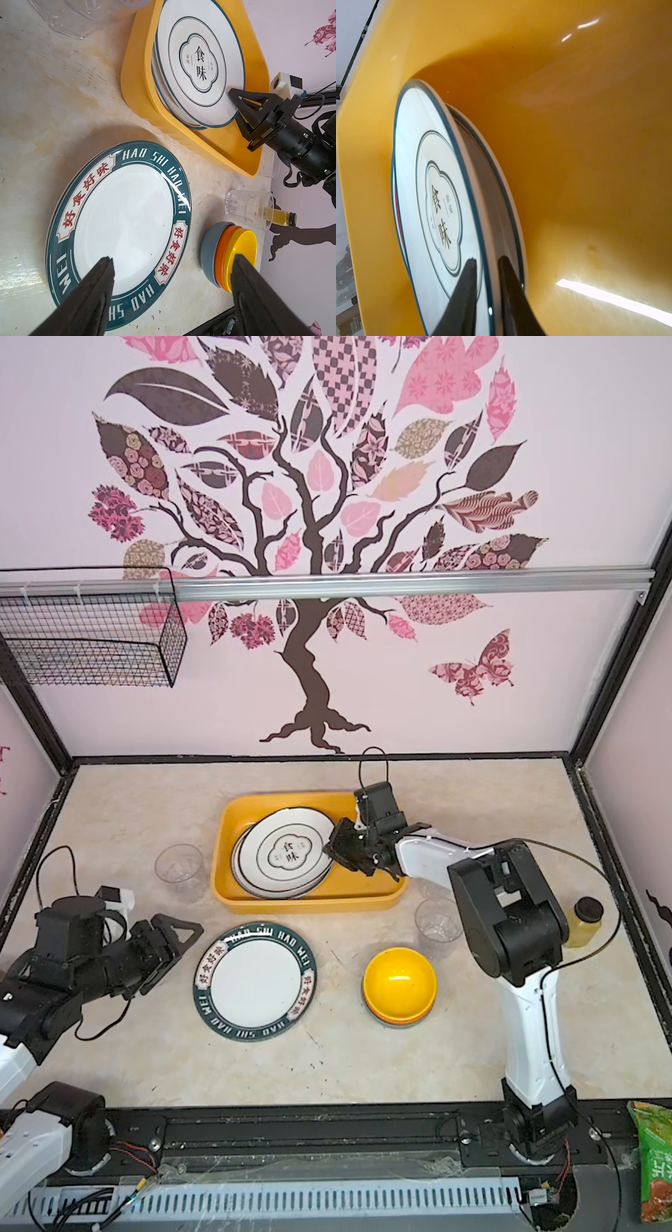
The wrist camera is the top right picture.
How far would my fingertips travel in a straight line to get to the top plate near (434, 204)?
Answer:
Approx. 7.6cm.
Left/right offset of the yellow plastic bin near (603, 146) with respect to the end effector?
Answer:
Right: 5.7cm.
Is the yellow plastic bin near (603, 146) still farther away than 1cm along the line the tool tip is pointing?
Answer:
Yes.
